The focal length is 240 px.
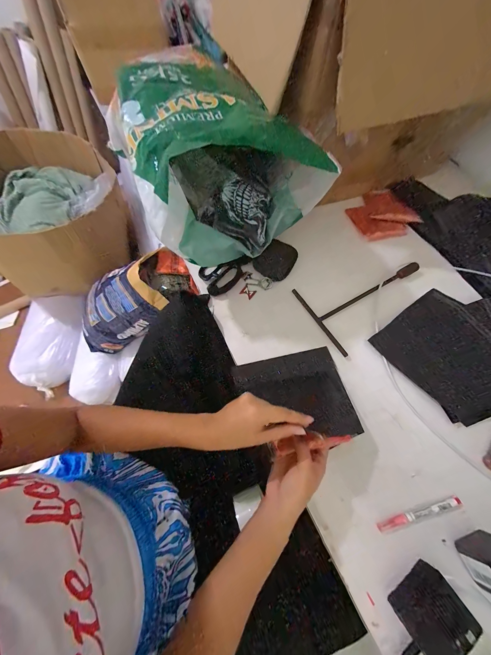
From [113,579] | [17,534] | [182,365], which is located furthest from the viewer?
[182,365]

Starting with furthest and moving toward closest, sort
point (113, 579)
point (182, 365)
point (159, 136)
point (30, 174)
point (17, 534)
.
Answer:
point (30, 174), point (182, 365), point (159, 136), point (113, 579), point (17, 534)

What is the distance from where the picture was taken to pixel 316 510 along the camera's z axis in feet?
1.23

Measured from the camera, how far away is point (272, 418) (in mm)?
293

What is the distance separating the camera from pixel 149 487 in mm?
372

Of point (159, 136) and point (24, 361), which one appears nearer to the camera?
point (159, 136)

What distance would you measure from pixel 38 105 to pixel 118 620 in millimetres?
2603

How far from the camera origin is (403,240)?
0.60 metres

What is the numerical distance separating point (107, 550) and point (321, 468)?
0.28 metres

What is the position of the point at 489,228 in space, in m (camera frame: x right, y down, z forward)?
(0.648, -0.261, 0.626)

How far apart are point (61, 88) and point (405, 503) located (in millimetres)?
2535

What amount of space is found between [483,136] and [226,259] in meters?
0.79

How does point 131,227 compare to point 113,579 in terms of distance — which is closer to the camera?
point 113,579

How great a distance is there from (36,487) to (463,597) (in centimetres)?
54.2

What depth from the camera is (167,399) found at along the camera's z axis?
0.44m

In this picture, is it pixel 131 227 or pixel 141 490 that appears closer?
pixel 141 490

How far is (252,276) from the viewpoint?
1.791 ft

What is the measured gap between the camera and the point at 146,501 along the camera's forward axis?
1.167 ft

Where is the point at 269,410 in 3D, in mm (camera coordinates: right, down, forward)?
(30, 103, 296)

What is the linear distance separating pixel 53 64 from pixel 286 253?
1.92 metres

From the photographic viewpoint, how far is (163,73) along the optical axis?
43.1cm

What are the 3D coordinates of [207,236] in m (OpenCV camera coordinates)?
(-0.074, -0.179, 0.464)

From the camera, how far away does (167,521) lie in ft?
1.14
